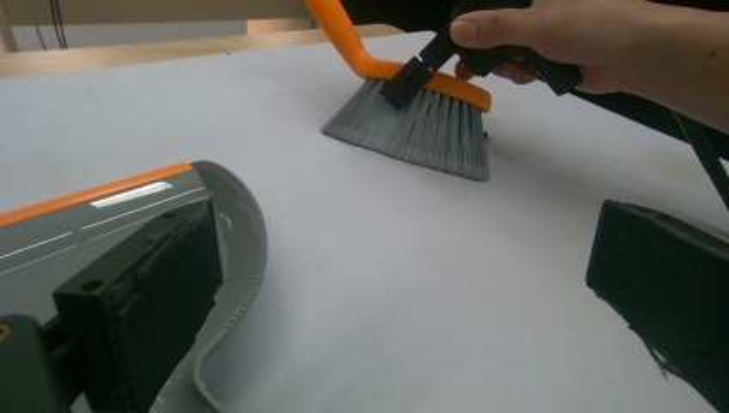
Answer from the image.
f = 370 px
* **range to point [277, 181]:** 10 in.
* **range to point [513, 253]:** 10 in.
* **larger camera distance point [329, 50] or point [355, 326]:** Point [329, 50].
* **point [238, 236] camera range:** 8 in.
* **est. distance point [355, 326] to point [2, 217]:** 7 in.
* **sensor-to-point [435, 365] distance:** 7 in.
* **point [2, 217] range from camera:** 7 in.
